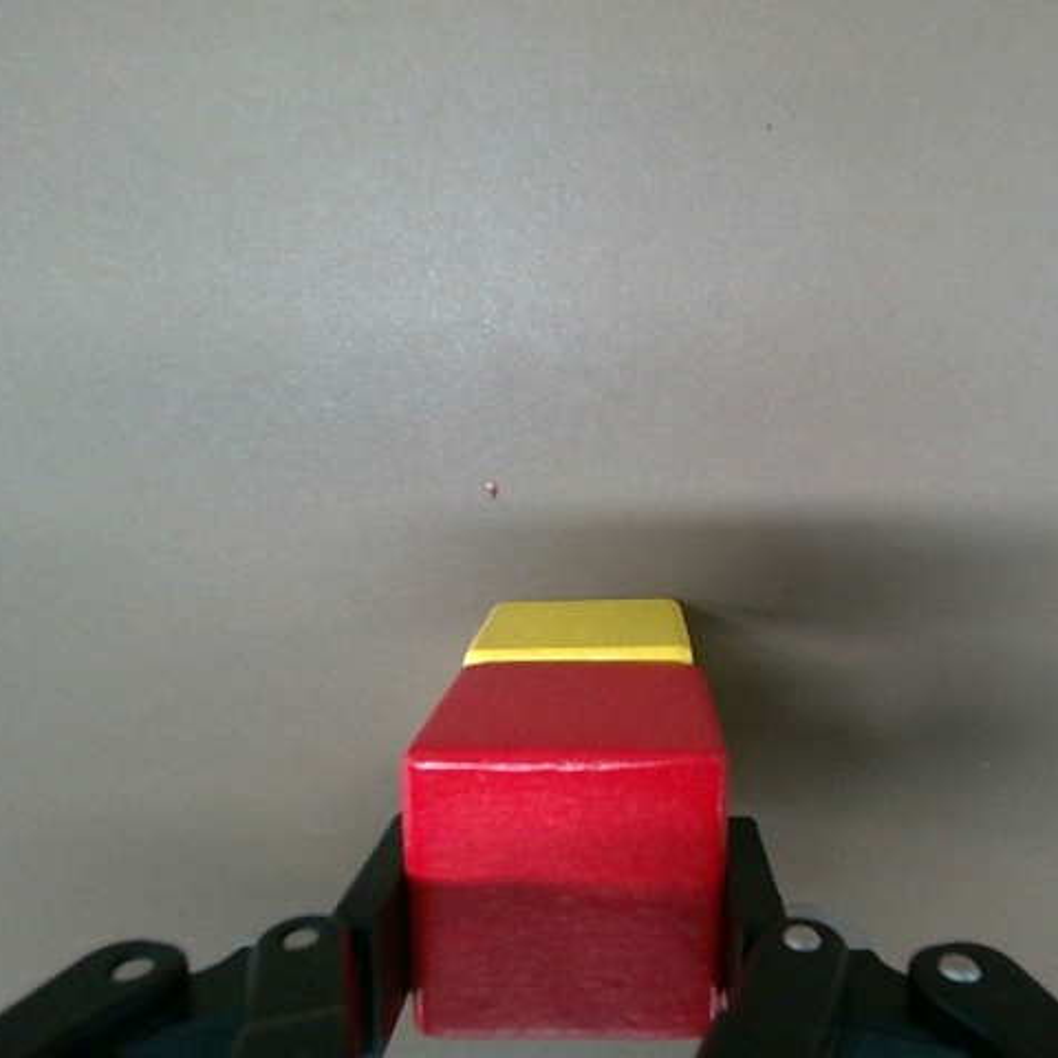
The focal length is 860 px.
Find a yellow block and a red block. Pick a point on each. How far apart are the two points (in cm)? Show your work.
Yellow block: at (587, 629), depth ≈ 20.5 cm
Red block: at (563, 783), depth ≈ 13.7 cm
Gap across the image ≈ 1.8 cm
Depth gap = 20.5 - 13.7 = 6.8 cm
Distance = √(gap across the image² + depth gap²) = √(1.8² + 6.8²) = 7.0 cm
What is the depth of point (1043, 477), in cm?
22.6
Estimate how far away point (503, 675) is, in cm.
17.8
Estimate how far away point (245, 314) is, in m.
0.22
